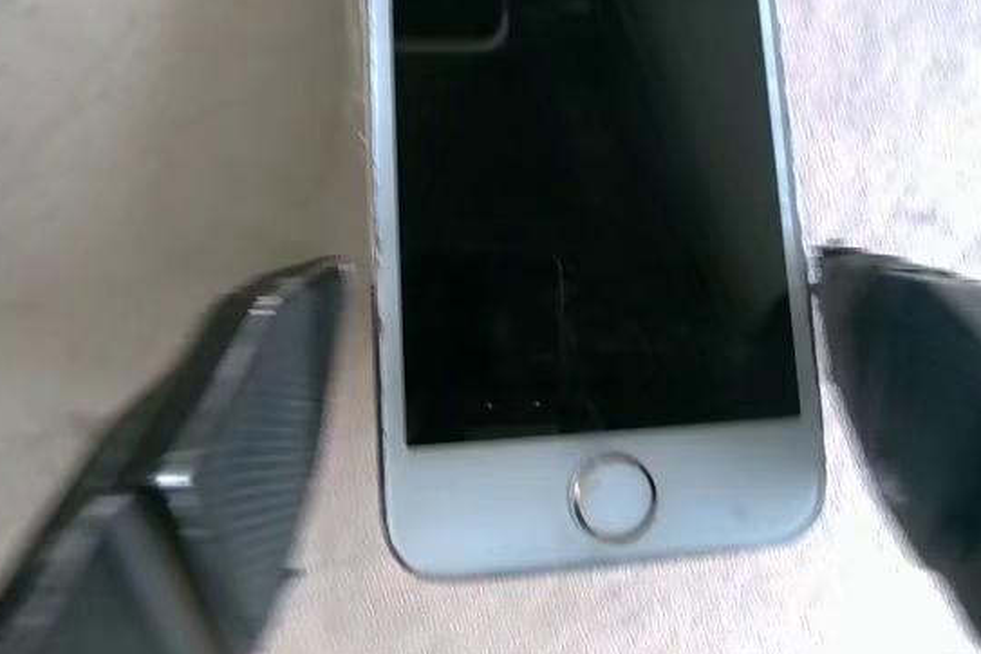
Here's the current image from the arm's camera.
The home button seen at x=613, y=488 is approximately 1.1 cm in width.
